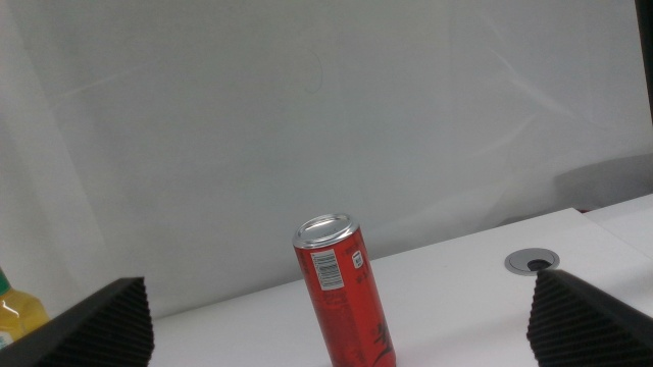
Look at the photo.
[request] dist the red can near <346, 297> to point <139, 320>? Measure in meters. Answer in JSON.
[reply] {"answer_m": 0.247}
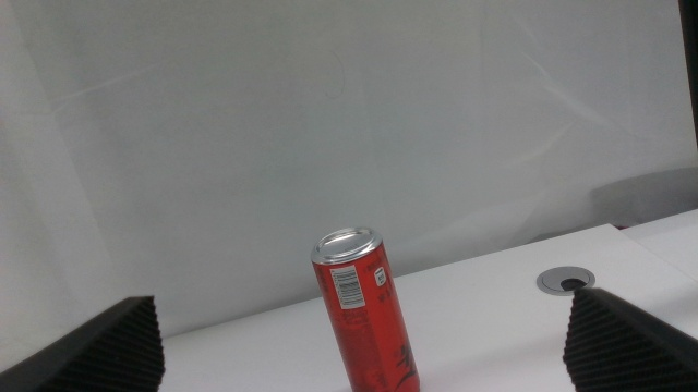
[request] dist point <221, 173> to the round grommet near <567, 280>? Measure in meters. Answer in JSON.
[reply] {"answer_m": 0.388}
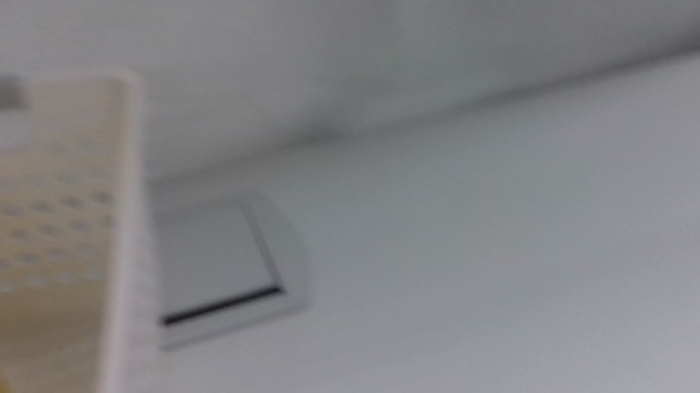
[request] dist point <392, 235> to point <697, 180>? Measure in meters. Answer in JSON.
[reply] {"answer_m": 0.196}
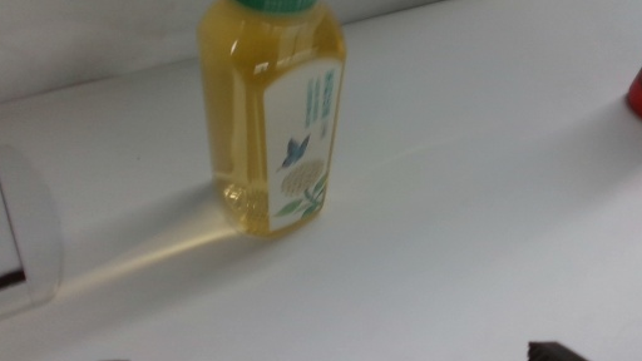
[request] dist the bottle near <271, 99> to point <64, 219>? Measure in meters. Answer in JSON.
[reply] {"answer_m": 0.165}
